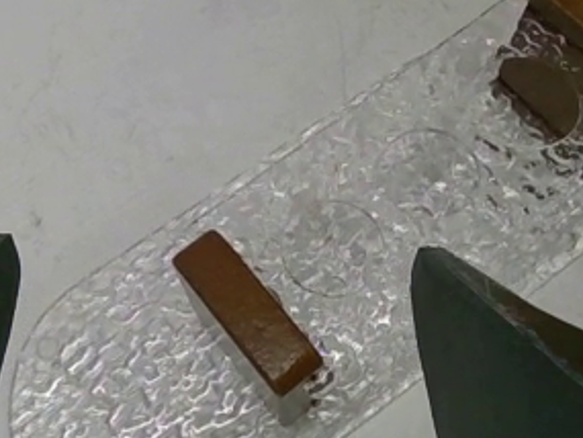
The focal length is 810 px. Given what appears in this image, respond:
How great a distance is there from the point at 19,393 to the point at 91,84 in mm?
150

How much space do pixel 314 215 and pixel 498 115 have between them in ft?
0.313

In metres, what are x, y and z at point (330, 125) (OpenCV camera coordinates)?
(0.018, -0.043, 0.374)

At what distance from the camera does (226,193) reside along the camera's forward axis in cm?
36.3

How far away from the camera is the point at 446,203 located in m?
0.358

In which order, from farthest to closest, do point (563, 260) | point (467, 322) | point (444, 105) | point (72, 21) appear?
point (72, 21) > point (444, 105) > point (563, 260) > point (467, 322)

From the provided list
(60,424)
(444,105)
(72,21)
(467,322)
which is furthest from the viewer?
(72,21)

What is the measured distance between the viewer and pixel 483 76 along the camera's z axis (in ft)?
1.214

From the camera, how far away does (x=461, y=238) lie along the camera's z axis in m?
0.353

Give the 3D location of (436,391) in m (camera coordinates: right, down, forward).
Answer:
(0.023, 0.028, 0.134)

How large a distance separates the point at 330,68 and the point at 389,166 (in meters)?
0.060

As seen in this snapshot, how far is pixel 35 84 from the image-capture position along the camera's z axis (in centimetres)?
38.7

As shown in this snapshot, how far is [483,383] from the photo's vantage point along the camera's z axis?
109 mm

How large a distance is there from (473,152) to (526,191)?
28mm

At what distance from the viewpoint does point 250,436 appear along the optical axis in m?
0.324

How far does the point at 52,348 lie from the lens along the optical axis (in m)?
0.338

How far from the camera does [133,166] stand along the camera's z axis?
0.370 meters

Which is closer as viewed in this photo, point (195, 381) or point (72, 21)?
point (195, 381)

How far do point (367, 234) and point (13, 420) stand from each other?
0.167m

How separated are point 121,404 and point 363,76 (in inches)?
7.33

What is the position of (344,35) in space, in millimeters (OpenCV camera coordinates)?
(26, -90, 395)

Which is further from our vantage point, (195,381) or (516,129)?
(516,129)

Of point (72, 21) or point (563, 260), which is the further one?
point (72, 21)
